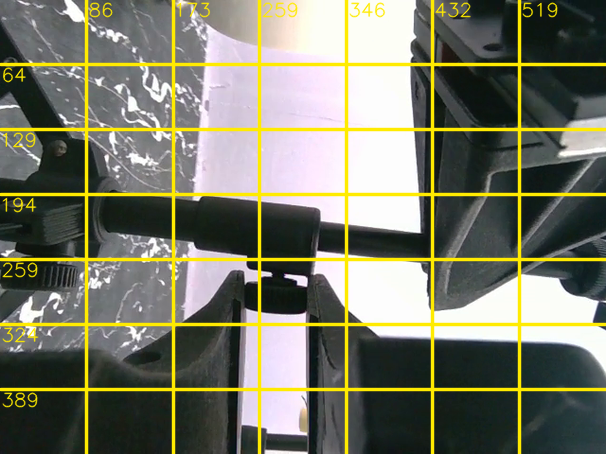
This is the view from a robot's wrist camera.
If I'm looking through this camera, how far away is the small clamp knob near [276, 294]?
~11.9 cm
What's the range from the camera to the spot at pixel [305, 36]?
~39.0 cm
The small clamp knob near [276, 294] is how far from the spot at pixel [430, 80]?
~7.2 cm
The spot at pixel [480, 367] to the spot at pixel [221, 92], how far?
~65.4 cm
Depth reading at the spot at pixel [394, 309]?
~68.2 cm
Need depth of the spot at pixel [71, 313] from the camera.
~29.2 cm
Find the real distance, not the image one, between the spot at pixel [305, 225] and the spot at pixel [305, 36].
~31.9 cm
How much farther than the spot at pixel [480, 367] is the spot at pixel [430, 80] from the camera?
~7.3 cm
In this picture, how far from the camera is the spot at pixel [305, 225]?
~12.7 cm
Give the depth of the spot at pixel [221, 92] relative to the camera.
~63.3 cm
